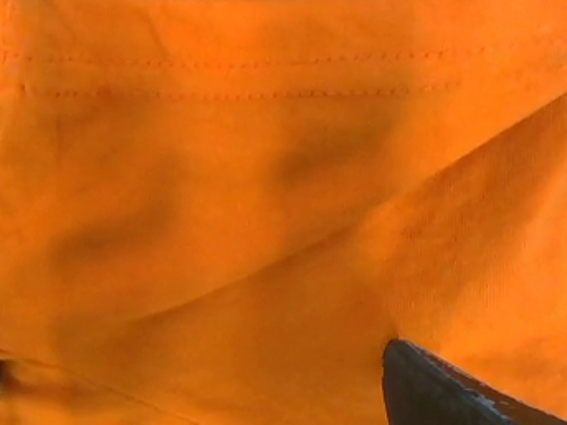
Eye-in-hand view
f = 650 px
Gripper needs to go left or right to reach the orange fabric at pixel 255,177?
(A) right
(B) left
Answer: A
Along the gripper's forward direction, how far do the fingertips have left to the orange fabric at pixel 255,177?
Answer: 0.7 inches
